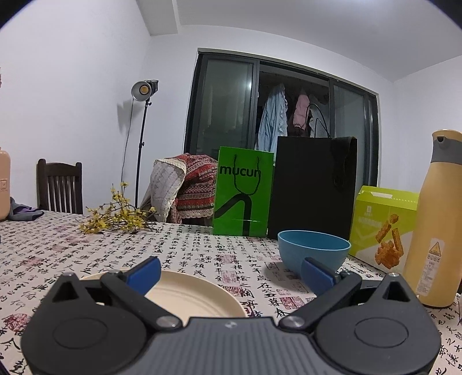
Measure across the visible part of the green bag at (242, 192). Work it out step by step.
Real size ≈ 17.2 cm
Opposite edges: (215, 190), (270, 195)
Apparent size = sqrt((270 - 215)^2 + (195 - 190)^2) = 55 px
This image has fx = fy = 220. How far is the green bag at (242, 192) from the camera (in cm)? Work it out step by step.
Distance from the camera = focal length * real size / apparent size = 220 * 17.2 / 55 = 68.8 cm
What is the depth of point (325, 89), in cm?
241.0
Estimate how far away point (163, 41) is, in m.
1.80
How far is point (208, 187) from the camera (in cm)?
122.0
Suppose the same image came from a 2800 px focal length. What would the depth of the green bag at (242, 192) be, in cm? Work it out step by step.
Distance from the camera = focal length * real size / apparent size = 2800 * 17.2 / 55 = 875.6 cm
